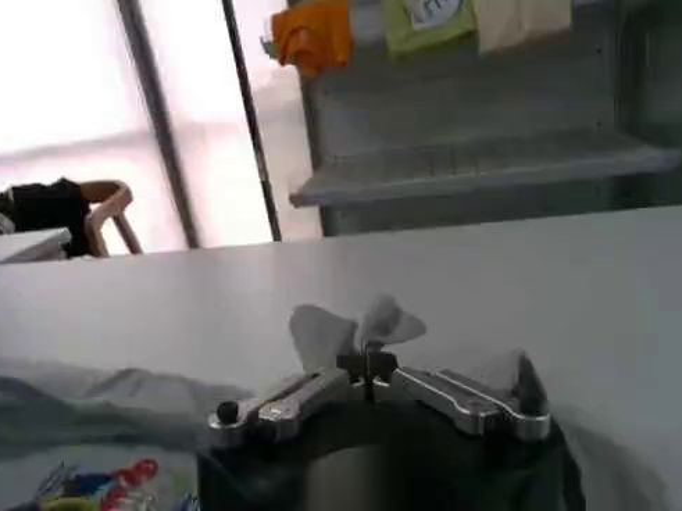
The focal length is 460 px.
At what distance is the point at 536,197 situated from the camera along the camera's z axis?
4.562 ft

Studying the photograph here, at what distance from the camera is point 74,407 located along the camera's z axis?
317mm

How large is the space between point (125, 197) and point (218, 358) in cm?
150.7

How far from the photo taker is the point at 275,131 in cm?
175.0

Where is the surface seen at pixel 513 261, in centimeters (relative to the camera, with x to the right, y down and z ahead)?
(17.4, 0.6, 46.0)

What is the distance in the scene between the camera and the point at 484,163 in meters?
1.16

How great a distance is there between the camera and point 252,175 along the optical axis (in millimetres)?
1864

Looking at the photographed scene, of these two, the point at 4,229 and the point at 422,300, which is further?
the point at 4,229

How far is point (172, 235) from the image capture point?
2077 mm

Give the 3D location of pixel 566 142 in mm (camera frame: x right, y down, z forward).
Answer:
(598, -300, 1208)

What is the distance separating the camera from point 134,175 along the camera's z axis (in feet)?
6.59

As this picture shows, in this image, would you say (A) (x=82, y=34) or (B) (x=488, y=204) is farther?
(A) (x=82, y=34)

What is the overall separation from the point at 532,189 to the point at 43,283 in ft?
4.14

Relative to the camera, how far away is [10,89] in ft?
6.51

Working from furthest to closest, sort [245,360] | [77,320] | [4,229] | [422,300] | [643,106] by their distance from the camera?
1. [4,229]
2. [643,106]
3. [77,320]
4. [422,300]
5. [245,360]

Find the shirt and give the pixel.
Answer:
(14, 396)

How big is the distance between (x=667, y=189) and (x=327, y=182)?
88.9cm

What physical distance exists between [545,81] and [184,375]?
1321 millimetres
